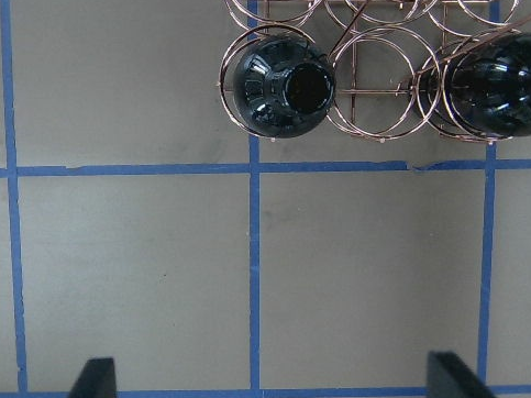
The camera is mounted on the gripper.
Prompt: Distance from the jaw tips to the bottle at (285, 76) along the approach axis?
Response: 0.102 meters

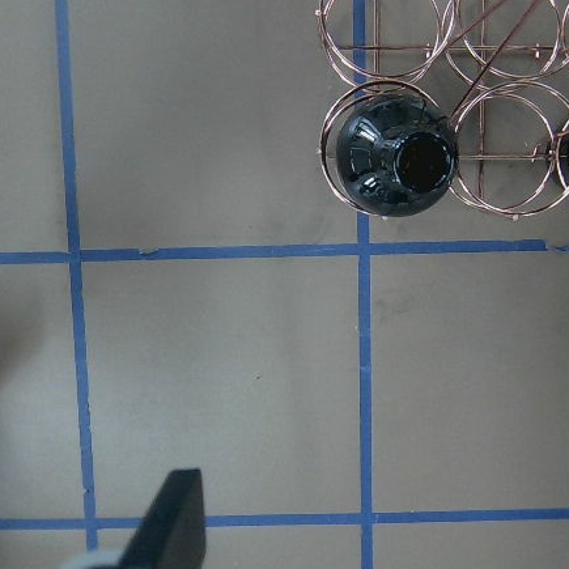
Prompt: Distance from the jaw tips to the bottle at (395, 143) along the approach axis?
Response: 0.107 meters

